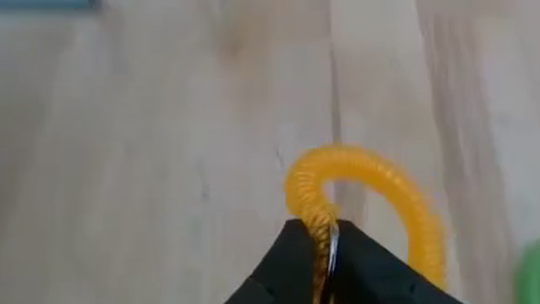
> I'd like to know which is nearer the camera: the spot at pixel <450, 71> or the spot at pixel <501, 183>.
The spot at pixel <501, 183>
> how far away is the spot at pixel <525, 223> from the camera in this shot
Roughly 0.178 m
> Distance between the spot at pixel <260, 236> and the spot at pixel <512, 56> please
Roughly 0.156 m
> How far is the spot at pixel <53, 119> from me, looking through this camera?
Roughly 0.221 m
